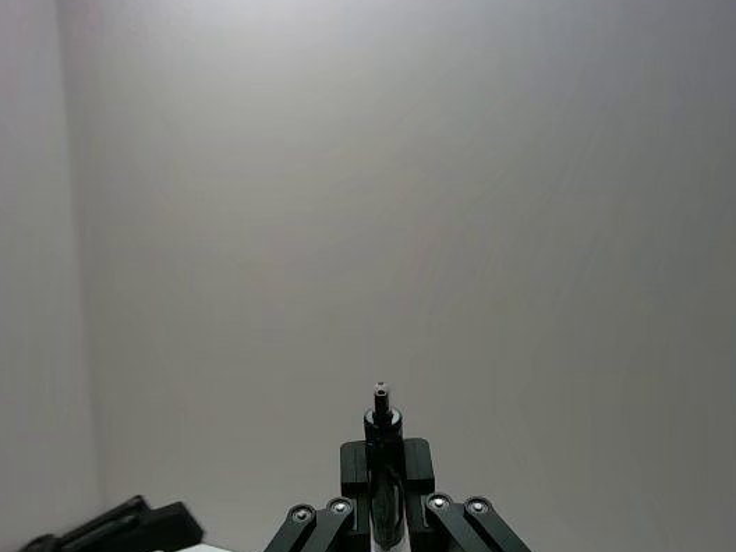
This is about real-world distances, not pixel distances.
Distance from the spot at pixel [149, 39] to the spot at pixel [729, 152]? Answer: 27 inches.
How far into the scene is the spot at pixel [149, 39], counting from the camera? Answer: 29 inches.
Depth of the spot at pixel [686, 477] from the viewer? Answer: 17 inches.
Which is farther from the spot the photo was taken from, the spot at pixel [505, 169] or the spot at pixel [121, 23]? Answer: The spot at pixel [121, 23].
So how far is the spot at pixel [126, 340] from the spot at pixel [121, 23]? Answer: 18 inches.
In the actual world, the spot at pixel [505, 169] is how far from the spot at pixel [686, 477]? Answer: 12 inches.
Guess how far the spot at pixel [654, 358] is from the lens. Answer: 17 inches.
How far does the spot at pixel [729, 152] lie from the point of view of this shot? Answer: 16 inches.
